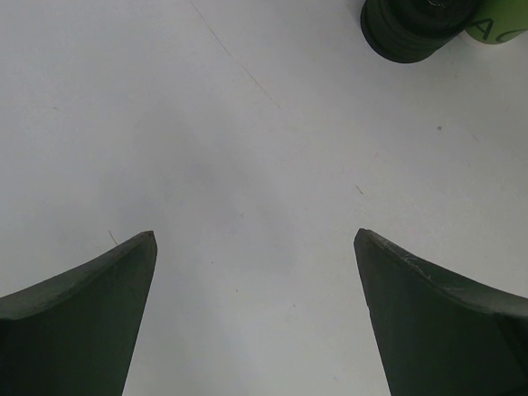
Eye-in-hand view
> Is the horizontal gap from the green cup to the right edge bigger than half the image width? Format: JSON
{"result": "no"}
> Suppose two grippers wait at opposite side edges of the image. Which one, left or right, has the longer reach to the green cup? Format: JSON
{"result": "left"}
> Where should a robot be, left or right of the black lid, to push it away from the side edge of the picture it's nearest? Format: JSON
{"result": "right"}
